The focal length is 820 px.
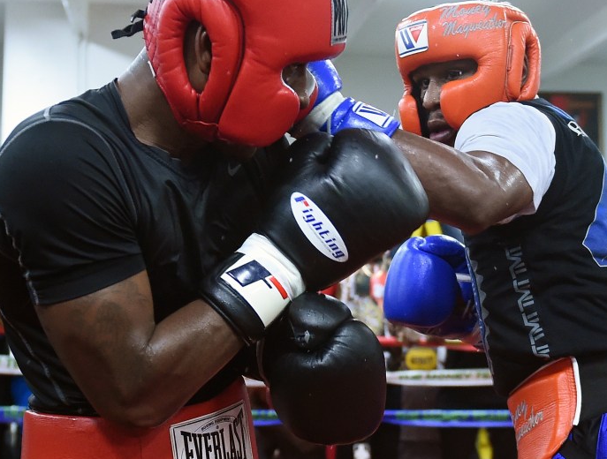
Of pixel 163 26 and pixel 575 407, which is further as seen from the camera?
pixel 575 407

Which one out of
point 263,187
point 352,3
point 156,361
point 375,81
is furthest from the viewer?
point 352,3

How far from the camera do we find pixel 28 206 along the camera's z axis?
1.10m

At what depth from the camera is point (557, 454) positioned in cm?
155

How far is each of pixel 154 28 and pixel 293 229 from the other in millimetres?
368

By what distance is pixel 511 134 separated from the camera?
1550 mm

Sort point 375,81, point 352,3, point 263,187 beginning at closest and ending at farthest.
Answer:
1. point 263,187
2. point 375,81
3. point 352,3

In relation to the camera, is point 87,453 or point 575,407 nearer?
point 87,453

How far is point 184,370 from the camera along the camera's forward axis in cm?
110

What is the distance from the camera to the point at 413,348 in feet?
14.4

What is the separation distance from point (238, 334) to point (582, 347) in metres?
0.78

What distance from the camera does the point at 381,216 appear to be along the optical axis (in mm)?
1149

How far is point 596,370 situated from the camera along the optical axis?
5.15 feet

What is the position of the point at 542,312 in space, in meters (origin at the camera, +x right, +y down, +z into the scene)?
(0.48, 0.17, 1.62)

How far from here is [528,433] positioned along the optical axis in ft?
5.39

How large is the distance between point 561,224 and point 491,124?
251 mm

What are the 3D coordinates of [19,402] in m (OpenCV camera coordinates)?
(-1.36, 0.84, 4.01)

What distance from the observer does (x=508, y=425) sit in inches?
149

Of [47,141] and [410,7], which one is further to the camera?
[410,7]

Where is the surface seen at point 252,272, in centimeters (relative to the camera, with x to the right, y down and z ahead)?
(-7, 6, 112)

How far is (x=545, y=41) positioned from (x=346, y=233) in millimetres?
6000

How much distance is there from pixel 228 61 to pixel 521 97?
3.44 feet

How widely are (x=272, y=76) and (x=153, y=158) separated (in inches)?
9.0
